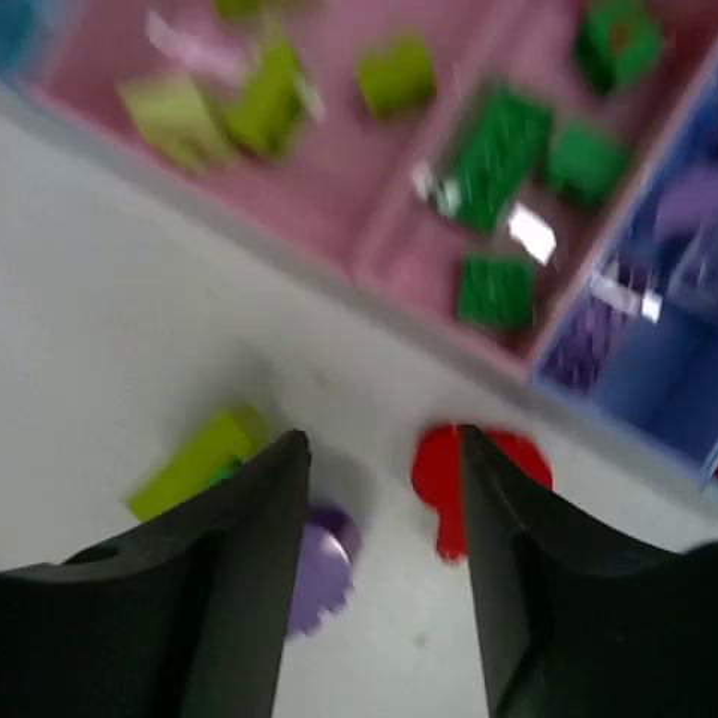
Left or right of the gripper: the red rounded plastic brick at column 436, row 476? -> Right
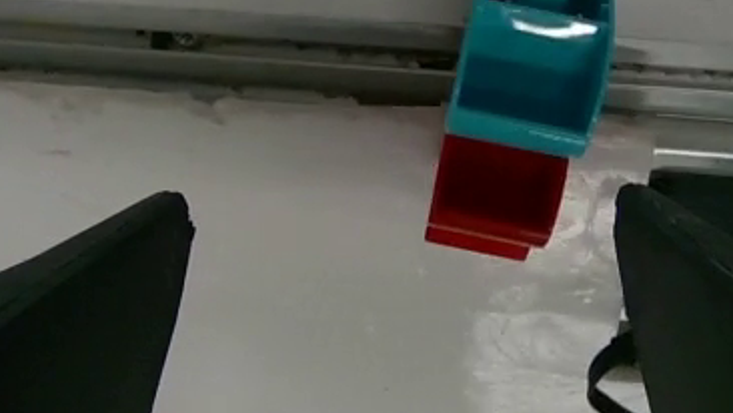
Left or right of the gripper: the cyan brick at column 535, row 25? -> Right
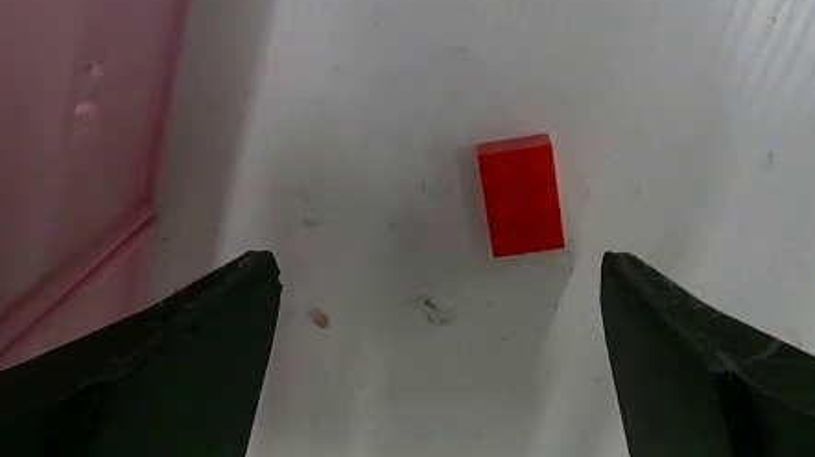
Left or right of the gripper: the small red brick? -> Right
